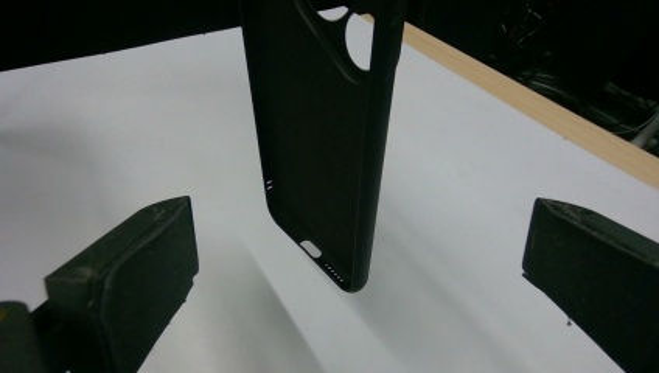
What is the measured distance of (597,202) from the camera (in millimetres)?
298

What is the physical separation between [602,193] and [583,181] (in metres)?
0.018

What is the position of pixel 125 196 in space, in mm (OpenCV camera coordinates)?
(-163, 9, 269)

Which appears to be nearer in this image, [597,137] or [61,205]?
[61,205]

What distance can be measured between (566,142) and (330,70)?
343mm

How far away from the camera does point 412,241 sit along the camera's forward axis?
258mm

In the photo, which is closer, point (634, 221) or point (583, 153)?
point (634, 221)

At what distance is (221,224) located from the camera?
0.842 ft

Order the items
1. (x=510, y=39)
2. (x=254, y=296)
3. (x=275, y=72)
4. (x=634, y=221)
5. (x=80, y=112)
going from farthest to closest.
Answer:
(x=510, y=39)
(x=80, y=112)
(x=634, y=221)
(x=254, y=296)
(x=275, y=72)

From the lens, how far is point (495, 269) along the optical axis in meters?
0.246

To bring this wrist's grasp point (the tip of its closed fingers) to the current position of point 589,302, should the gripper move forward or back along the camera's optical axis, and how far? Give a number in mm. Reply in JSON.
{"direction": "back", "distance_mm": 41}

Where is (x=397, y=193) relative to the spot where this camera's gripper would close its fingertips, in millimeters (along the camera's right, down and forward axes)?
(50, 0, 178)

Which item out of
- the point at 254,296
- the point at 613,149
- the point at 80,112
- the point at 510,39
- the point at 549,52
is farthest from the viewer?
the point at 549,52

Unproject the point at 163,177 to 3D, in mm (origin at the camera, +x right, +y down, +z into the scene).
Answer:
(-140, -6, 284)

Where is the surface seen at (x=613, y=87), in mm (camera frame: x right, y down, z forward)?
(1339, -461, 1579)

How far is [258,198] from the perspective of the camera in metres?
0.276

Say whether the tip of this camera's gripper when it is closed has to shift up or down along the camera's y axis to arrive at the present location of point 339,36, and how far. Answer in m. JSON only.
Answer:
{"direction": "up", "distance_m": 0.057}

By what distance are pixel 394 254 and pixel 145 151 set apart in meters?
0.235

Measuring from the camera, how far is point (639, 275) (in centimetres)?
6.2

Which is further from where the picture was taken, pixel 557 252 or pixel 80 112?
pixel 80 112

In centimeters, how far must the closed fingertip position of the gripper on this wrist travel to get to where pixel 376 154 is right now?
2.0

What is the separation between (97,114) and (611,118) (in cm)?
189.8

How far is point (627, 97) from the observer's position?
1.535 m

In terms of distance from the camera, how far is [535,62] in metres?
1.753

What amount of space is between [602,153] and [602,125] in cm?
140.4

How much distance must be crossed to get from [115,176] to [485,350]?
306 millimetres

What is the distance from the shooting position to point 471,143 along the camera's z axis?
342 mm
